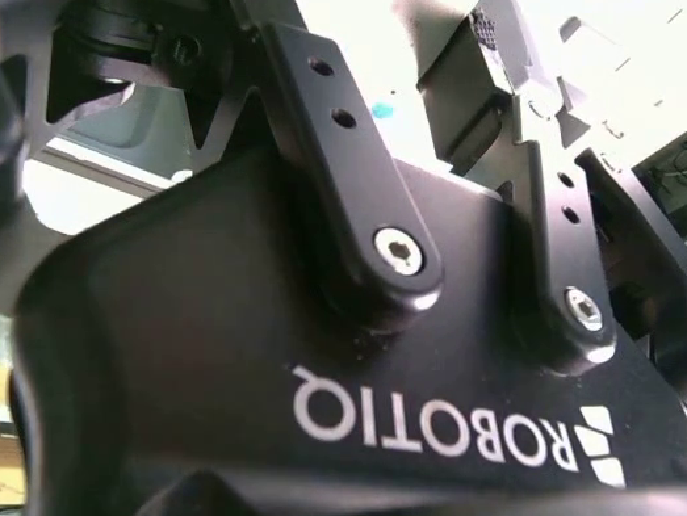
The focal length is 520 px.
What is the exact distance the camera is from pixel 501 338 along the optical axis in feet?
0.28

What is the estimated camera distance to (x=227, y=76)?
0.403ft

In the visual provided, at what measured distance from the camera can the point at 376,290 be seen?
0.229 ft

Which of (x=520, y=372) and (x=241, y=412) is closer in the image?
(x=241, y=412)

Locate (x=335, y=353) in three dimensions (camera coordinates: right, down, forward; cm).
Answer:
(-0.1, 1.3, 7.1)

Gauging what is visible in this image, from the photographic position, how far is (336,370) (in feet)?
0.23

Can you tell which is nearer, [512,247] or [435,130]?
[512,247]

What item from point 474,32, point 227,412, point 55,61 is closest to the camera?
point 227,412

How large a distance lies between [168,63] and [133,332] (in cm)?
8.0

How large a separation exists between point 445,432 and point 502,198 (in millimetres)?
60

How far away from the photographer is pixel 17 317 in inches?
2.54

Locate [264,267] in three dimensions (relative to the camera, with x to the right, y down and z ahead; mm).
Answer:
(-11, 1, 75)

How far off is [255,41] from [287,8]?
0.02 m

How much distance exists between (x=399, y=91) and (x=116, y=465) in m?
0.14

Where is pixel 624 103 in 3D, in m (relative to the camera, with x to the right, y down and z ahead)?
(0.226, -0.125, 0.409)

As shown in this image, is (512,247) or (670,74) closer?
(512,247)

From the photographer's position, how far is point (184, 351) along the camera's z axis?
6.3 cm

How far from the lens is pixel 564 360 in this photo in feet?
0.28

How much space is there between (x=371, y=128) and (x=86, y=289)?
2.09 inches

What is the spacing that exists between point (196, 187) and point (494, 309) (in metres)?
0.05

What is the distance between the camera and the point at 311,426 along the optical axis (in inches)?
2.50

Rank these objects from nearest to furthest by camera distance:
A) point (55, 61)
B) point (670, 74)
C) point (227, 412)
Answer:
point (227, 412) → point (55, 61) → point (670, 74)

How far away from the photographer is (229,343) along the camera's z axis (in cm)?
6.6
